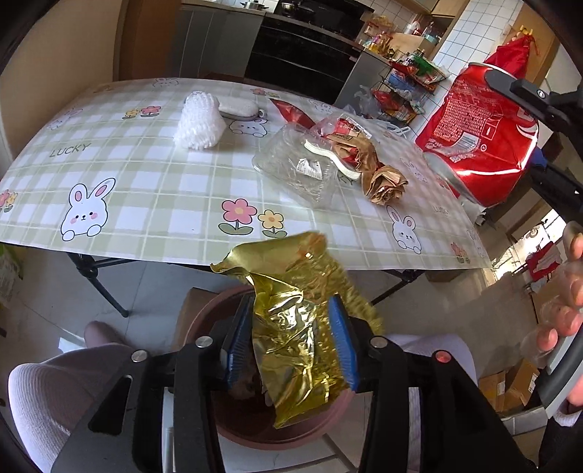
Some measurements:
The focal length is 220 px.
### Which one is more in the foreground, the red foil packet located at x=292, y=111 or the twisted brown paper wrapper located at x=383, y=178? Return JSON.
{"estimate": "twisted brown paper wrapper"}

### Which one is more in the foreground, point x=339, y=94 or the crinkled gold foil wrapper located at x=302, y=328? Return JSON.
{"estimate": "crinkled gold foil wrapper located at x=302, y=328"}

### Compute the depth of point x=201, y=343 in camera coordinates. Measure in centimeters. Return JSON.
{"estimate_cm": 7.5}

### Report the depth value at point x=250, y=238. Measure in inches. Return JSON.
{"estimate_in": 9.4}

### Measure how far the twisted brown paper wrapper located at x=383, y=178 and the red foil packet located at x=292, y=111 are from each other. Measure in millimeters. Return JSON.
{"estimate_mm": 252}

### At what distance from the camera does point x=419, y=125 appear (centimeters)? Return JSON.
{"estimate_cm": 127.7}

